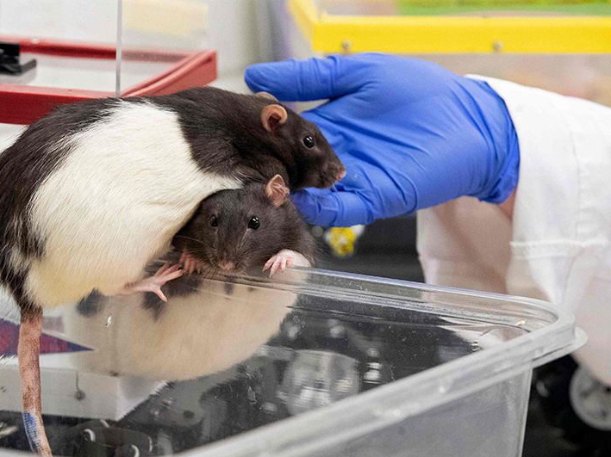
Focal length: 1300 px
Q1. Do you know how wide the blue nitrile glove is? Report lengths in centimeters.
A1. roughly 10.9 cm

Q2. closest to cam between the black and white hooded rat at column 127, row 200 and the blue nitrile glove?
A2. the black and white hooded rat

